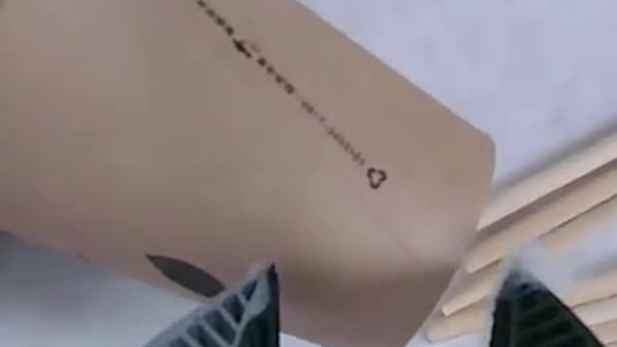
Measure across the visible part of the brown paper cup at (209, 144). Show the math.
Actual size ~ 5.9 cm
Edge pixels: (118, 267), (309, 11)
Size in the image = sqrt((309 - 118)**2 + (267 - 11)**2) = 319 px
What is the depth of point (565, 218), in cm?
17.2
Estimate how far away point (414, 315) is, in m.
0.13
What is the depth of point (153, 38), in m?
0.12
